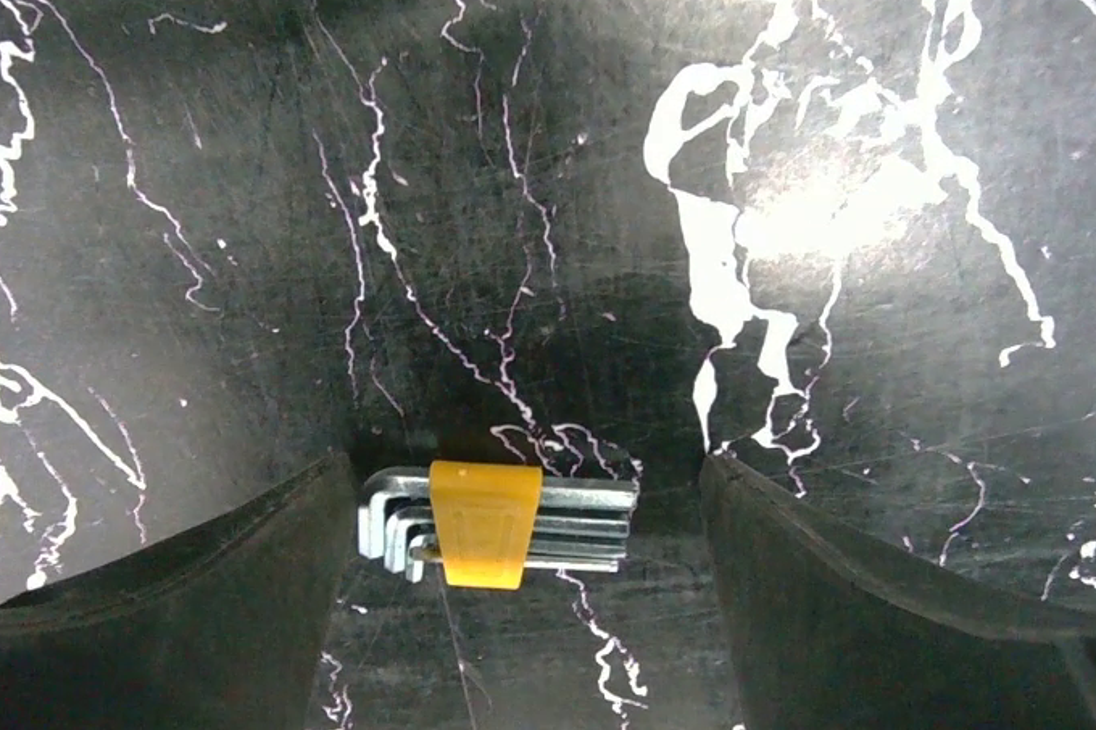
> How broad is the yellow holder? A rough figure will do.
0.02 m.
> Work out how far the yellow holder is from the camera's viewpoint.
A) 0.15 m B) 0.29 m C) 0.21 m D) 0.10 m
A)
